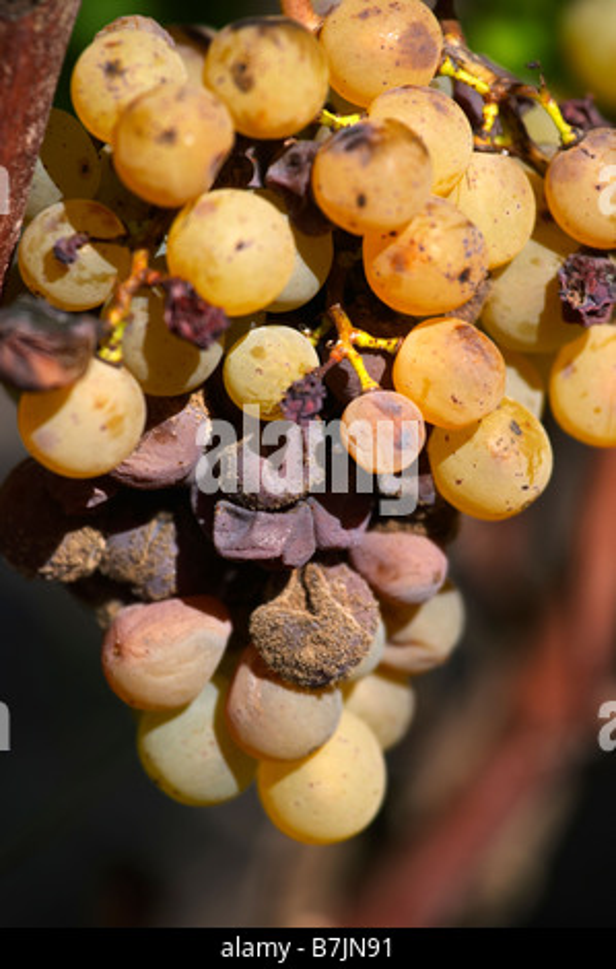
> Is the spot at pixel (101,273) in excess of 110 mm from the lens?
Yep.
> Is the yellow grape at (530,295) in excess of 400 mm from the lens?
Nope.
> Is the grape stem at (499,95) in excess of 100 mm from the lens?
Yep.
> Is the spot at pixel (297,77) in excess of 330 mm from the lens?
Nope.
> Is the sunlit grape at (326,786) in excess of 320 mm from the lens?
Nope.
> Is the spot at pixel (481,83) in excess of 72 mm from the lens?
Yep.
